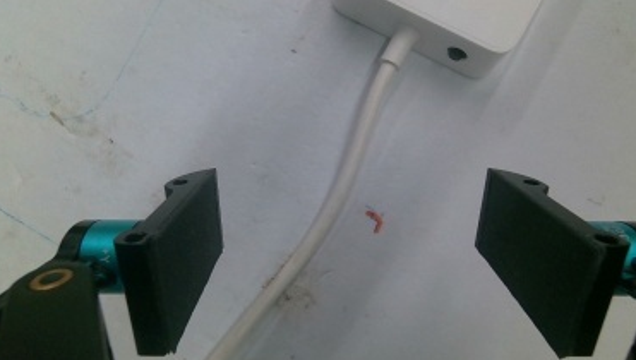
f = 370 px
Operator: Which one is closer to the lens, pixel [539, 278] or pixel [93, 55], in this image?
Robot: Pixel [539, 278].
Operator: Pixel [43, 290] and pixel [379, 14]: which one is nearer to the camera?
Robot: Pixel [43, 290].
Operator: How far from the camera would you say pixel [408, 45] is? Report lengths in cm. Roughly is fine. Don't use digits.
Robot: Seventeen centimetres.
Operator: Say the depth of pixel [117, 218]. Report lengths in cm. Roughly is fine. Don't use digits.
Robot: Nineteen centimetres.
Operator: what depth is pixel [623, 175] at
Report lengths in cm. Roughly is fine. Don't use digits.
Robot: Seventeen centimetres.
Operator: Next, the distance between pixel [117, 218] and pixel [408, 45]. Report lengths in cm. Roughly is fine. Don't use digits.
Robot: Seventeen centimetres.
